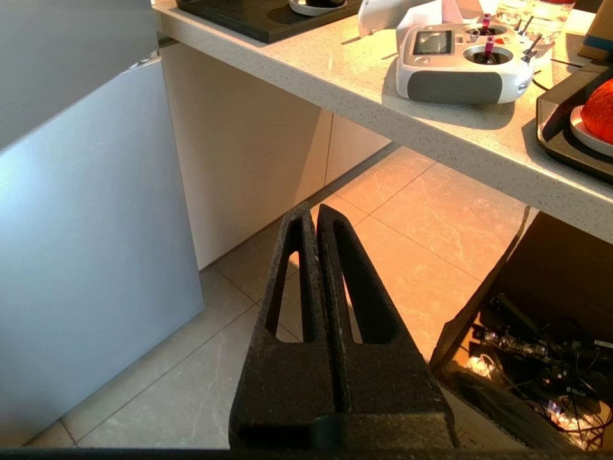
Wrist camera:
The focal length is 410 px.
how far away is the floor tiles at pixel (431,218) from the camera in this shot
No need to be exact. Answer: roughly 1575 mm
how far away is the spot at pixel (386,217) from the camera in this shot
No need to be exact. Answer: roughly 1560 mm
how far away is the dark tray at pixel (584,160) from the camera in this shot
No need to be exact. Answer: roughly 434 mm
